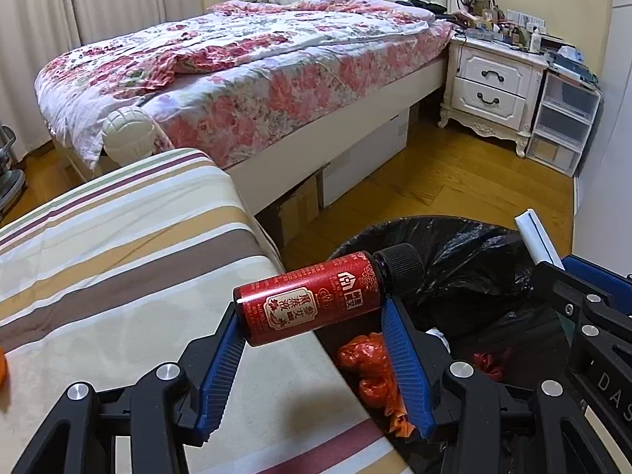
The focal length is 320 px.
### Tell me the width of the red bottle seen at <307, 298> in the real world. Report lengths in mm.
22 mm.

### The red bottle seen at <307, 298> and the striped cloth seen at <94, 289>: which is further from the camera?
The striped cloth.

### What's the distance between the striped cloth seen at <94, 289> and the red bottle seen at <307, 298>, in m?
0.169 m.

